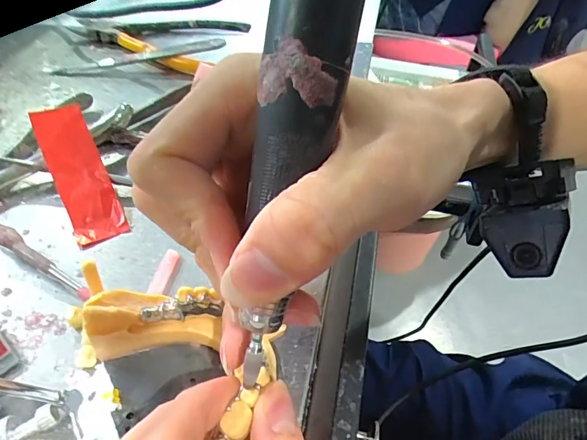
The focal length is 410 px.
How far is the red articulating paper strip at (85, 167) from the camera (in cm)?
22.7
